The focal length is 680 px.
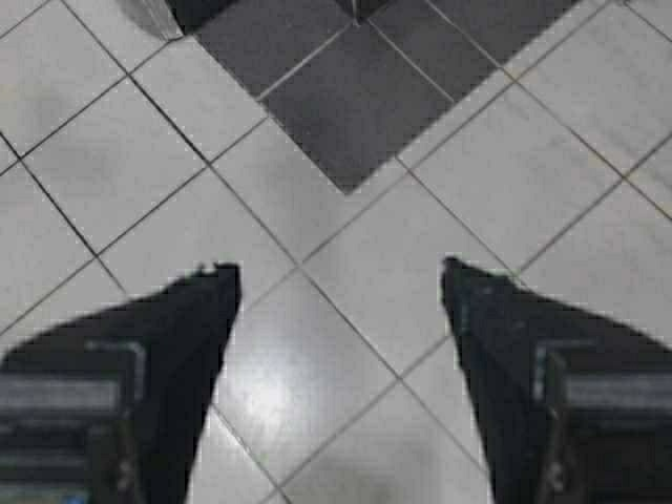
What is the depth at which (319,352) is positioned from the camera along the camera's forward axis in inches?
47.42

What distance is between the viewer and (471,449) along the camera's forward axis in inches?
45.35

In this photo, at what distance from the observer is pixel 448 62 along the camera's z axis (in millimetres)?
1345

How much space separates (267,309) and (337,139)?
0.352 m

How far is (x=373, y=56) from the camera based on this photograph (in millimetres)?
1352

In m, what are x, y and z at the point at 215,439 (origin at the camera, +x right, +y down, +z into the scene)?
(-0.257, 0.352, 1.167)

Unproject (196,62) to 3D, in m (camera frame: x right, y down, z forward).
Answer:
(-0.343, -0.354, 1.380)

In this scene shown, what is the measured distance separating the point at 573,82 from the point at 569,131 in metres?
0.106

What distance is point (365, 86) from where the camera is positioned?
133.6 cm

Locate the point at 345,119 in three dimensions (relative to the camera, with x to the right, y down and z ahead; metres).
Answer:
(-0.037, -0.227, 1.319)

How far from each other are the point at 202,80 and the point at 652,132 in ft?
2.913

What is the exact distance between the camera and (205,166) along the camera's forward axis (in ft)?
4.280

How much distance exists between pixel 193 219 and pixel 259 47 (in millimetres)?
376

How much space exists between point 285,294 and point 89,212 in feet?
1.355

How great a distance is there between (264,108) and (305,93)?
3.36 inches

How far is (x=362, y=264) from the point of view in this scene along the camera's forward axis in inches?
49.12

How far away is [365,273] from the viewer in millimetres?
1243

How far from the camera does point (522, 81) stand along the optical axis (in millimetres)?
1330
